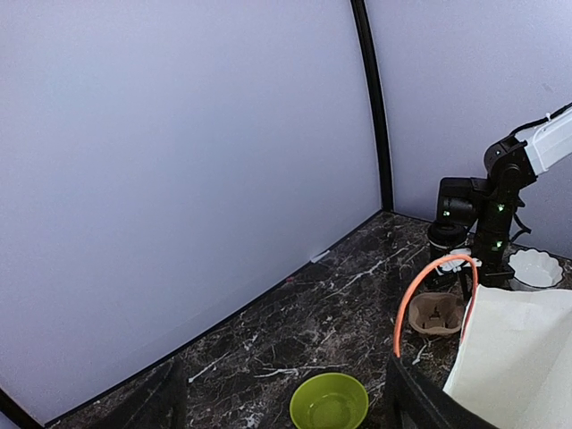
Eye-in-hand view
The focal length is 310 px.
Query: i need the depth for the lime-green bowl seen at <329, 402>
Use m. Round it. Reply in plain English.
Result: Around 0.41 meters.
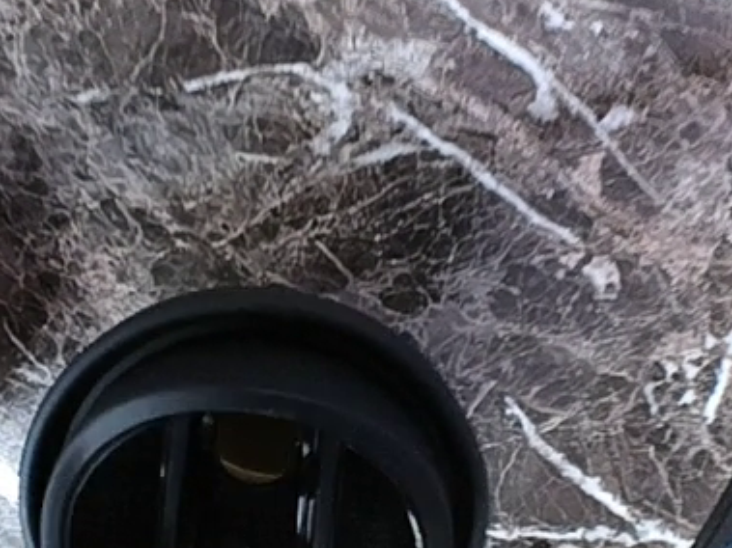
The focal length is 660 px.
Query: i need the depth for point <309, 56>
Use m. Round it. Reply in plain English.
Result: Around 0.21 meters.
